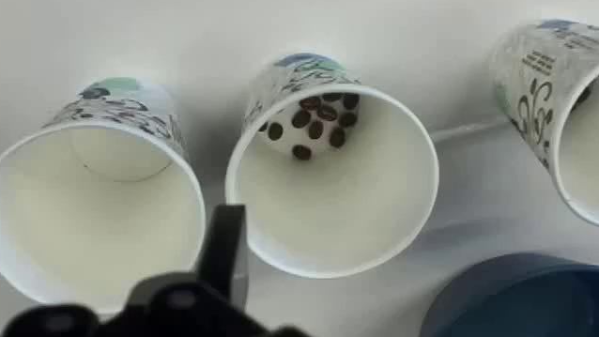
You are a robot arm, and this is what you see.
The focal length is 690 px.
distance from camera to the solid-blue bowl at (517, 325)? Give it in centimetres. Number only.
48

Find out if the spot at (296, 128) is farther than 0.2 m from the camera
yep

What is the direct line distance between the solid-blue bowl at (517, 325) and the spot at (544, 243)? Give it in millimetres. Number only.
65

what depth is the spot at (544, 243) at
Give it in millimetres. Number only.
455

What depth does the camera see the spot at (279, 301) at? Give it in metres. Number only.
0.45

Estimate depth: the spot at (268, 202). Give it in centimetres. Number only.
34

